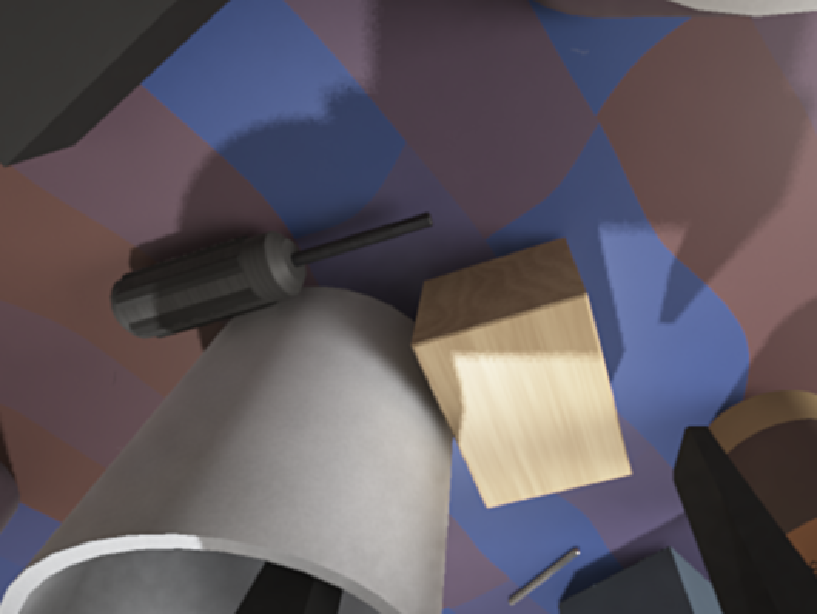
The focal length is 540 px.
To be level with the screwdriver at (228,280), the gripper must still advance 25 millimeters.
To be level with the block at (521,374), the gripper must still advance 6 millimeters.
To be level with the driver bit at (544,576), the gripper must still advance 38 millimeters.
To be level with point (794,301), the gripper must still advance 45 millimeters.
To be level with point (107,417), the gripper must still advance 41 millimeters.
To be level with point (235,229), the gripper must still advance 43 millimeters.
